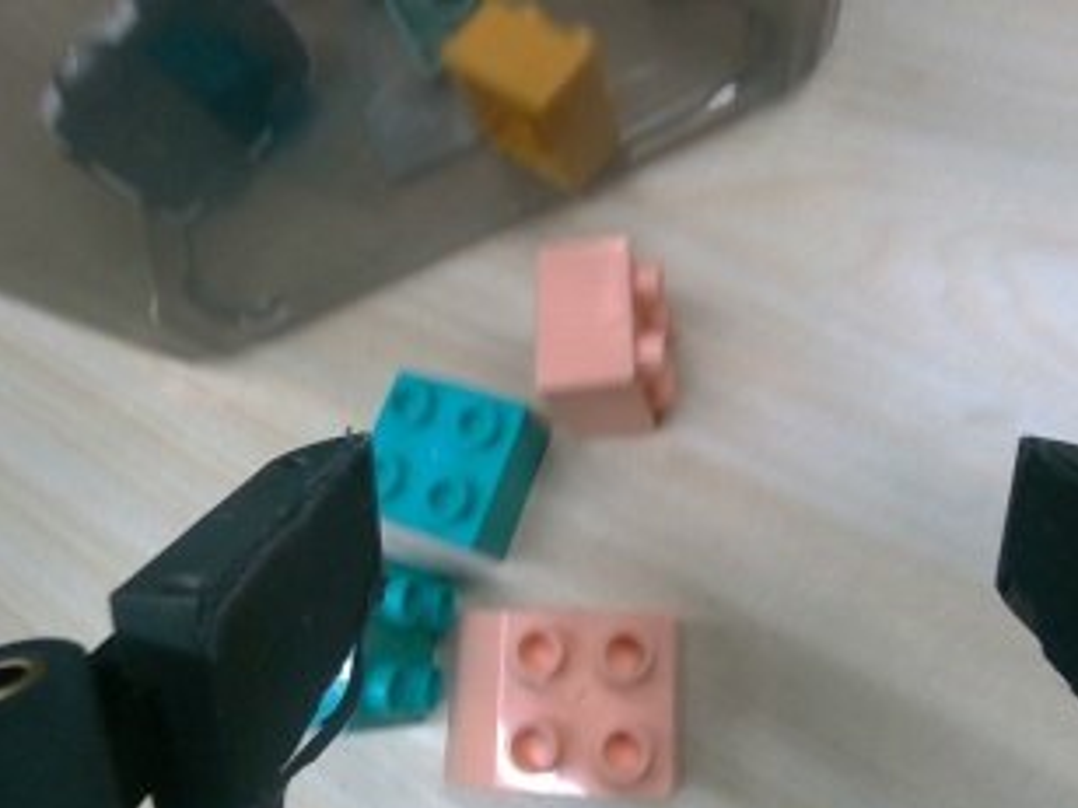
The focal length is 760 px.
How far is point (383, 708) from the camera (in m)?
0.14
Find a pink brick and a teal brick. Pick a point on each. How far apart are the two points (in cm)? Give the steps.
Pink brick: at (565, 708), depth ≈ 13.6 cm
Teal brick: at (460, 438), depth ≈ 15.5 cm
Offset in the image plane ≈ 5.3 cm
Depth offset = 15.5 - 13.6 = 1.9 cm
Distance = √(offset in the image plane² + depth offset²) = √(5.3² + 1.9²) = 5.6 cm
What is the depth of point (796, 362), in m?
0.17
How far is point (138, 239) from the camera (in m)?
0.15
